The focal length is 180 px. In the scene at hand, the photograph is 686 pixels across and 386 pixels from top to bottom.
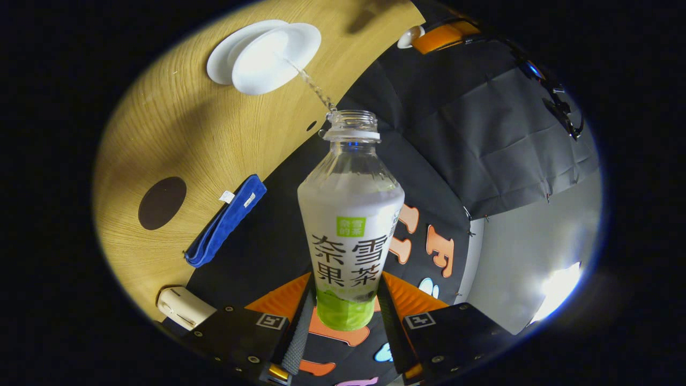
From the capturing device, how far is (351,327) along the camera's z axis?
0.11 meters

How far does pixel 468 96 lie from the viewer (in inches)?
23.74

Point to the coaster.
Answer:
[161,202]

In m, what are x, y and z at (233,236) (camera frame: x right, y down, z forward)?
(-0.318, 0.125, 0.406)

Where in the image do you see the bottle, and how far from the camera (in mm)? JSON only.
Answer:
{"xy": [350, 225], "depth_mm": 72}

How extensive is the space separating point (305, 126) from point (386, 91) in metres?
0.41

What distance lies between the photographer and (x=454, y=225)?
90.9 centimetres

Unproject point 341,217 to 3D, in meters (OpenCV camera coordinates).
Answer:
(-0.001, 0.009, 0.070)

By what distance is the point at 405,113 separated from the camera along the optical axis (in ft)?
2.27

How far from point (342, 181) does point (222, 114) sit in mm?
253

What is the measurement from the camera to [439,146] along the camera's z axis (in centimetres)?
77.1

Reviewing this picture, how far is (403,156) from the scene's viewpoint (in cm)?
81.9

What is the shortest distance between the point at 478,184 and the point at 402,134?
1.991 ft

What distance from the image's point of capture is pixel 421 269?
2.135 ft

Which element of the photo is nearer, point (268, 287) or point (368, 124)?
point (368, 124)

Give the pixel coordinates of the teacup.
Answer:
(273, 59)

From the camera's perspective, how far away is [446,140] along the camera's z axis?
71.2 cm

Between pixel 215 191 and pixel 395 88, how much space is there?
0.78 metres

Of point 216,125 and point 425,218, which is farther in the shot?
point 425,218

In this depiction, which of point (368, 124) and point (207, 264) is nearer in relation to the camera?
point (368, 124)
